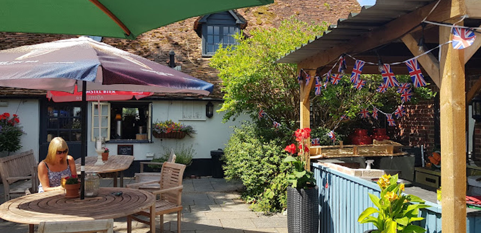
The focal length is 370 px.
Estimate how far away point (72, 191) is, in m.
3.945
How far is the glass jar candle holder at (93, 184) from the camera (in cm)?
399.0
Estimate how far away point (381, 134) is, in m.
8.070
